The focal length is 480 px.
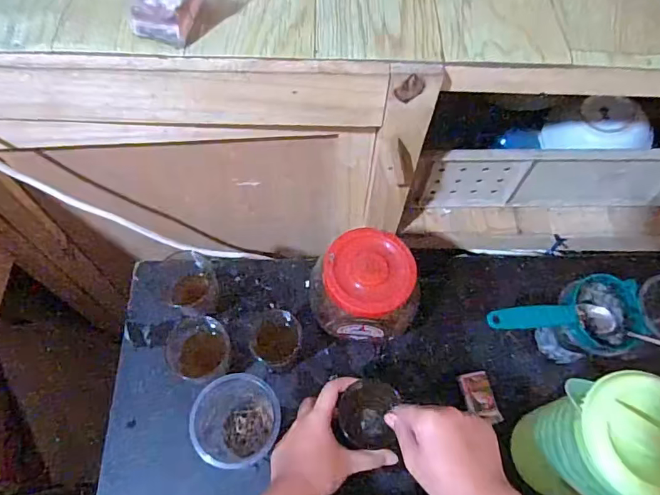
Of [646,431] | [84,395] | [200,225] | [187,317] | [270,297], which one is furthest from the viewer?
[84,395]

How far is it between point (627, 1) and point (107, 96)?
1.802ft

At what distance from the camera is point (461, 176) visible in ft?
2.34

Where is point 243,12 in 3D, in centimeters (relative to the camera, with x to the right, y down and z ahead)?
(-8.7, -23.7, 47.8)

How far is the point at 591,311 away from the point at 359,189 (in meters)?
0.32

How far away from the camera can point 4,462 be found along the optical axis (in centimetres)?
70.1

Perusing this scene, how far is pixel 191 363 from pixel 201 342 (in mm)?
28

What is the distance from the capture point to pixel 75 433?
827 millimetres

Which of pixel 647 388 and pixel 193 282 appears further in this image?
pixel 193 282

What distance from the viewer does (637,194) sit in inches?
29.51

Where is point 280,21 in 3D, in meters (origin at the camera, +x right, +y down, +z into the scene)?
(-0.050, -0.225, 0.472)

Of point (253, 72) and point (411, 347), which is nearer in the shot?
point (253, 72)

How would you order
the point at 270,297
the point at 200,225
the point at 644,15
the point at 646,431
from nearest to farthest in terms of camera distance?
the point at 646,431 < the point at 644,15 < the point at 270,297 < the point at 200,225

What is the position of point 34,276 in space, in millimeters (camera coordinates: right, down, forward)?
(-472, 45, 761)

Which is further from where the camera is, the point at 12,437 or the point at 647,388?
the point at 12,437

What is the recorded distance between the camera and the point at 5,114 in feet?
1.65

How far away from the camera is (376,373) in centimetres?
62.0

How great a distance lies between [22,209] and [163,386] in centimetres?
36.9

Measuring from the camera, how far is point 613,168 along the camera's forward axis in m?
0.72

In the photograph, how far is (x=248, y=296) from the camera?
656mm

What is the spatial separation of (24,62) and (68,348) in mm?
541

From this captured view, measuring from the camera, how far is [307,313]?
2.103 ft
